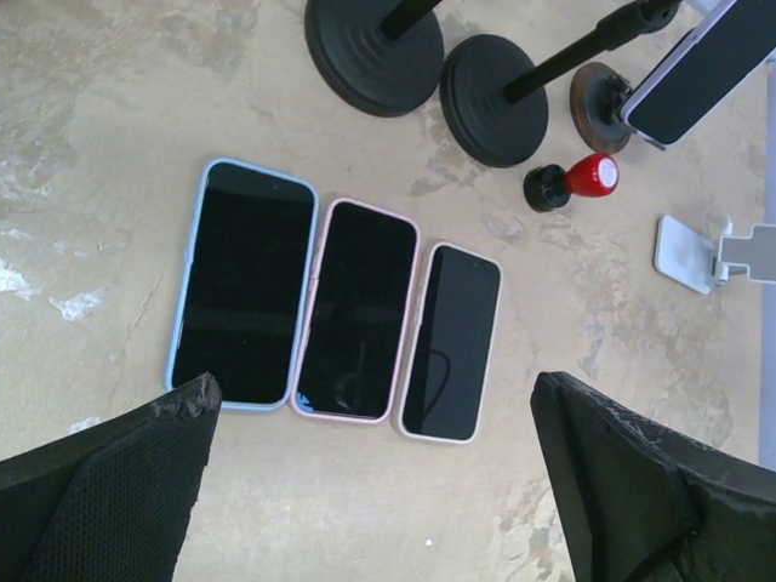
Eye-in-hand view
tcp to the white phone at (740, 33) along the approach axis, how far
Roughly is fine.
353 millimeters
tcp to the phone stand at (375, 45) along the approach axis, how far
Roughly is fine.
300 millimeters
tcp to the pink-cased phone at (343, 200) along the approach axis, how far
Roughly is fine.
209 millimeters
